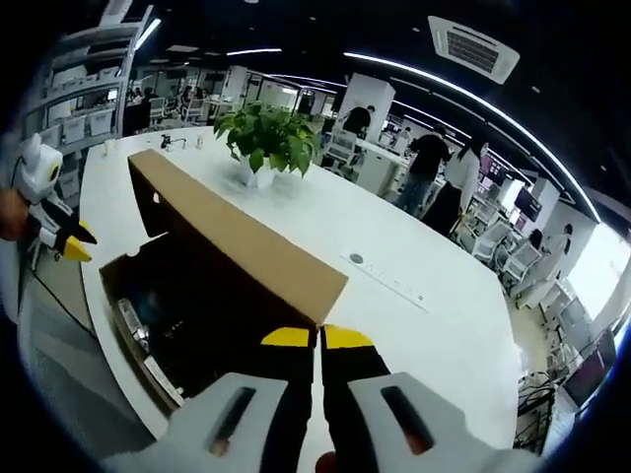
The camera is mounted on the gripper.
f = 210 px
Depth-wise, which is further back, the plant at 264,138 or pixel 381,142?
Pixel 381,142
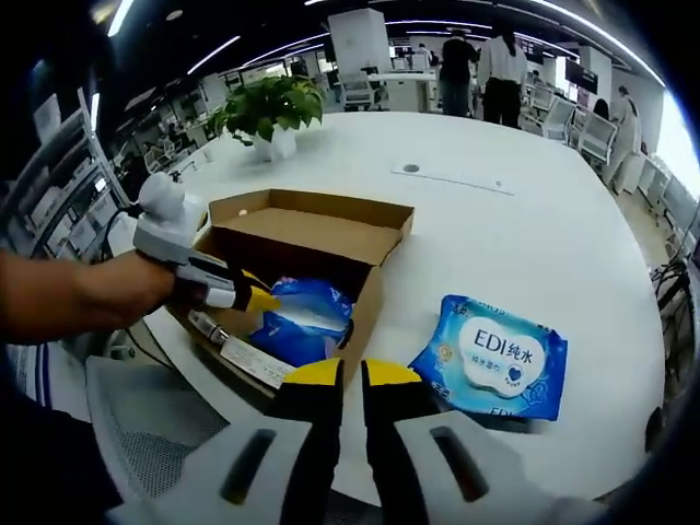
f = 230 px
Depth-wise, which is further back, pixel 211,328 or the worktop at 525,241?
The worktop at 525,241
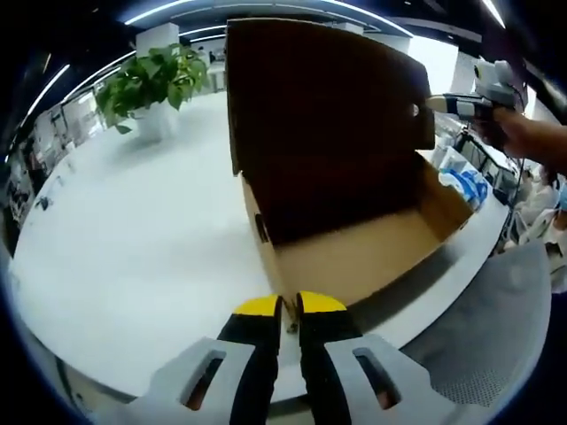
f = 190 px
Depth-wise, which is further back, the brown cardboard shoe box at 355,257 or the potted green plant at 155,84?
The potted green plant
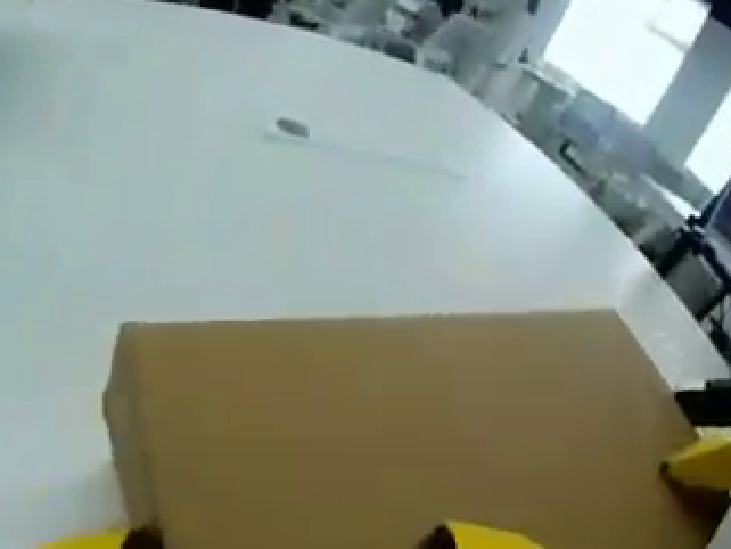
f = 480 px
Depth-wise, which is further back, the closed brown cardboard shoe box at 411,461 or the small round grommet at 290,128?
The small round grommet
